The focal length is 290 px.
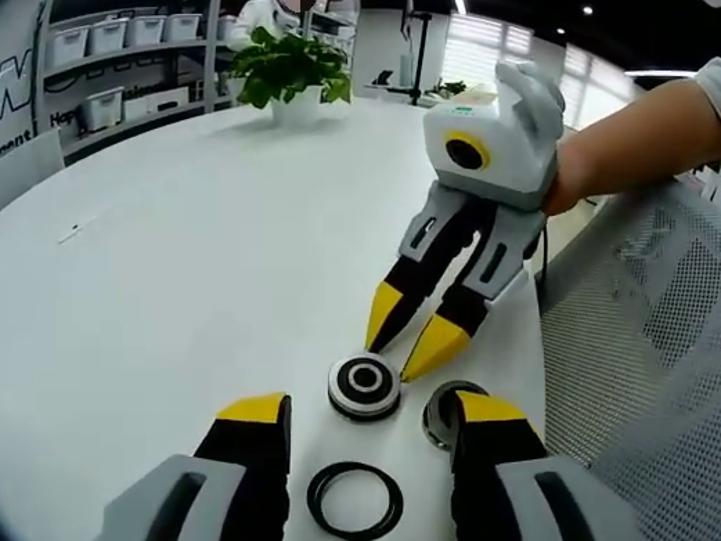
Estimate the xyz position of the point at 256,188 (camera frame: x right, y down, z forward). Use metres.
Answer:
(-0.154, -0.118, 0.403)

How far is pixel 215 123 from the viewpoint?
33.00 inches

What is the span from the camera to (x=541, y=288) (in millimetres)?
280

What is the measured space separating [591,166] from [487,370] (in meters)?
0.19

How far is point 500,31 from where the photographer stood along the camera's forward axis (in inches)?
132.91

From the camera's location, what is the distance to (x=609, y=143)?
16.9cm

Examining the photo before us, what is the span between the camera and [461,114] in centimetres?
12.8

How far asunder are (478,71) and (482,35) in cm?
74.3

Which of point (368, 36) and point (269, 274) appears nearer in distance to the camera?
point (269, 274)

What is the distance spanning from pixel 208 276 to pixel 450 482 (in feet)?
0.82

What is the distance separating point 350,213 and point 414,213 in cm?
8.3

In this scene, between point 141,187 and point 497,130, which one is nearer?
point 497,130

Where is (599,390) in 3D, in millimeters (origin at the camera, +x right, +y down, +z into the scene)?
(177, 93, 153)

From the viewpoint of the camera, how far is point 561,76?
3358 mm

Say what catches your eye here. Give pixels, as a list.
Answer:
- loose black rubber ring (354, 498)
- mesh chair (680, 383)

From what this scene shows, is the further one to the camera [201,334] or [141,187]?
[141,187]

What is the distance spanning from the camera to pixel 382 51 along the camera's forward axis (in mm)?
3898

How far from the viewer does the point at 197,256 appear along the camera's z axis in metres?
0.27
